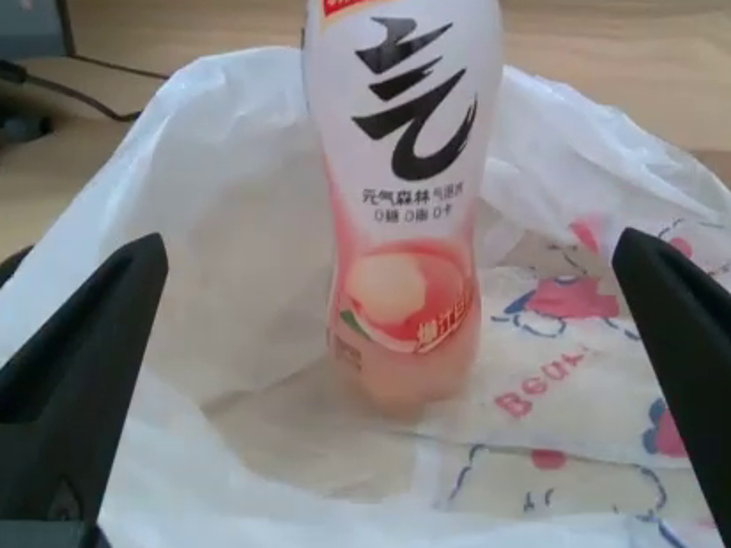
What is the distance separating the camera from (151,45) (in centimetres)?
51.6

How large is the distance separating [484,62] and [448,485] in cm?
15.2

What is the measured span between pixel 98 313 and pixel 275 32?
445 mm

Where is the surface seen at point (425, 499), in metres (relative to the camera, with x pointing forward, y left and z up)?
(0.217, -0.022, -0.085)

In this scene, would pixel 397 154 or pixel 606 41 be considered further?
pixel 606 41

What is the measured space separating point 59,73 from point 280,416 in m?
0.47

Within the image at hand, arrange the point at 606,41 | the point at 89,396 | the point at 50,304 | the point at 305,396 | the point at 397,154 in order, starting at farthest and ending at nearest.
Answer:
the point at 606,41
the point at 305,396
the point at 397,154
the point at 50,304
the point at 89,396

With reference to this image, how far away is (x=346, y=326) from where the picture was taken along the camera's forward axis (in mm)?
235

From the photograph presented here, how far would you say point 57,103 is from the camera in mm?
568

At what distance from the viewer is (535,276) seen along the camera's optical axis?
1.061 feet

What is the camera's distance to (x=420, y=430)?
9.60 inches

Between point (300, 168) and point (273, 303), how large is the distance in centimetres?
6.8

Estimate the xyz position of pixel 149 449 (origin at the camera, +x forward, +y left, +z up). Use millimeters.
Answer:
(150, 57, -46)

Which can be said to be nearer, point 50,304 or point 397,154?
point 50,304

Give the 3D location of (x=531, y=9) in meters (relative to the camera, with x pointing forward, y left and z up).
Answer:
(0.436, -0.124, 0.199)

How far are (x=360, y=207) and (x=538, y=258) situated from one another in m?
0.16

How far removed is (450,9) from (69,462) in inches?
5.77

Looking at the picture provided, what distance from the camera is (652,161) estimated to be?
287mm

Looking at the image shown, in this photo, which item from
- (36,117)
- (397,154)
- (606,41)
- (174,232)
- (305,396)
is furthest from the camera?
(36,117)

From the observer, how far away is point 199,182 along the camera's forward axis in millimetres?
231

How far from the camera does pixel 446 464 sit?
0.755 feet

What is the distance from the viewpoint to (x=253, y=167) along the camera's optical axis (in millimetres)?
259
